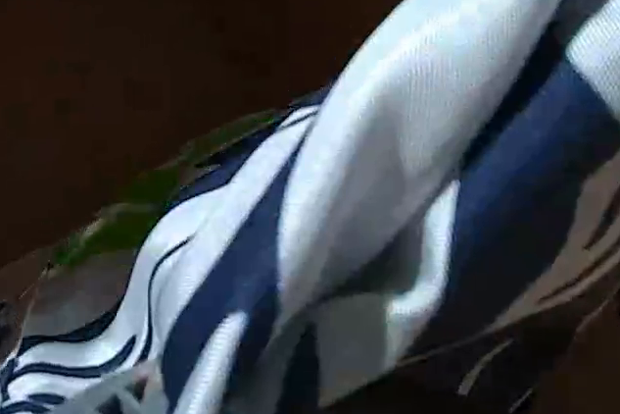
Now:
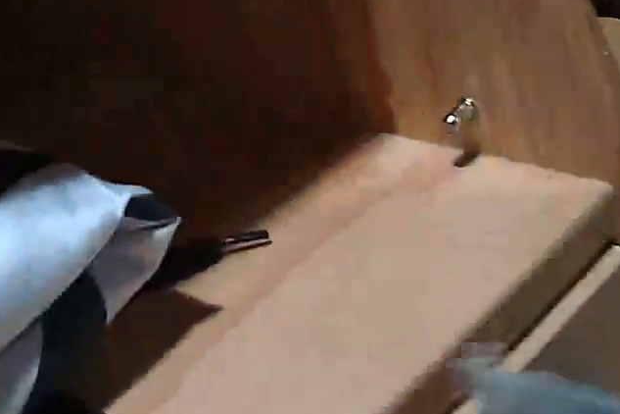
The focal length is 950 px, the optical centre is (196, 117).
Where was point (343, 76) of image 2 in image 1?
out of view
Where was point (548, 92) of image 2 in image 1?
out of view
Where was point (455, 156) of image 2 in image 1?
out of view
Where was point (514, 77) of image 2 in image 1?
out of view
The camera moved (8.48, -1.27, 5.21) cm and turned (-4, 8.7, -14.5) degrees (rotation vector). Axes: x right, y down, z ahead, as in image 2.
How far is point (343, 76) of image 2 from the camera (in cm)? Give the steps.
Match in image 1: out of view, so can't triangulate
Estimated depth ≈ 27.1 cm
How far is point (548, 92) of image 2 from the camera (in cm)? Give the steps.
Match in image 1: out of view, so can't triangulate
Estimated depth ≈ 22.0 cm
